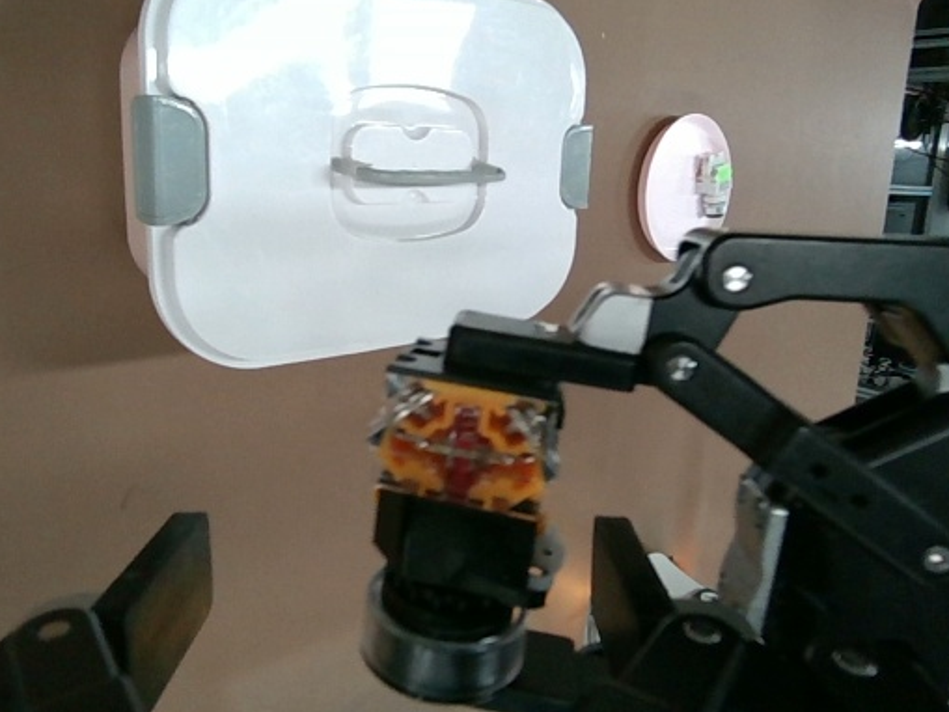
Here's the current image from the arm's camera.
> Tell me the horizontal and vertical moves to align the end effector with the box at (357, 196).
4 cm to the left, 9 cm up
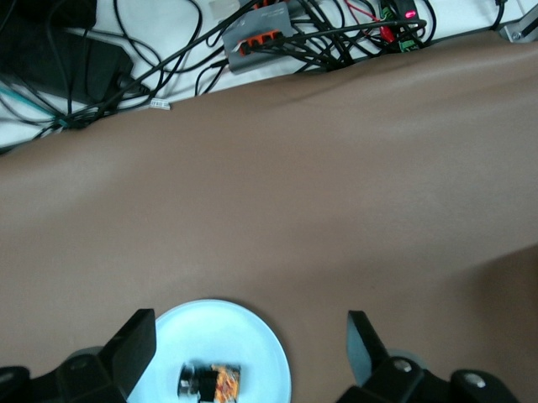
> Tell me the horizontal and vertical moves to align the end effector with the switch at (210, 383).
6 cm to the left, 15 cm down
